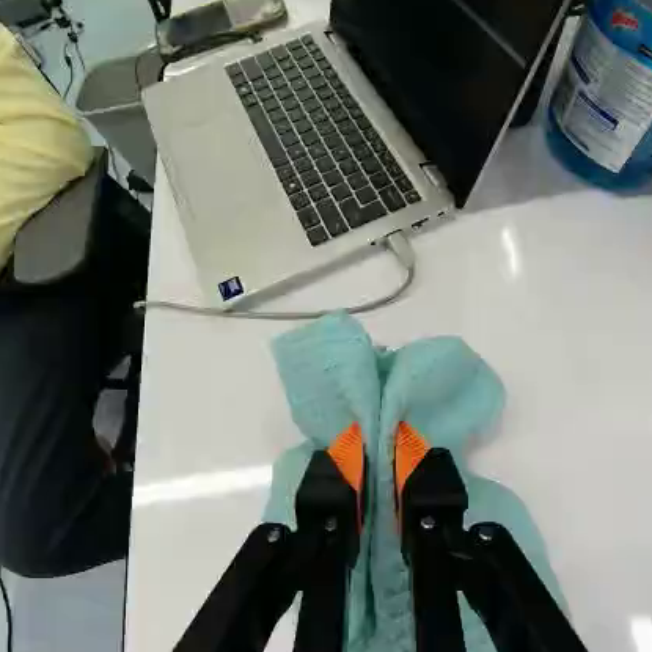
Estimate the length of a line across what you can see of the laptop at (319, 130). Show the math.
Actual size ≈ 32.7 cm
Endpoints: (175, 194), (561, 24)
Size in the image = √((561 − 175)² + (194 − 24)²) = 422 px
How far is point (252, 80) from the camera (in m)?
0.398
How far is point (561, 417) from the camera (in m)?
0.259
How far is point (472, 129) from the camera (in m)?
0.289
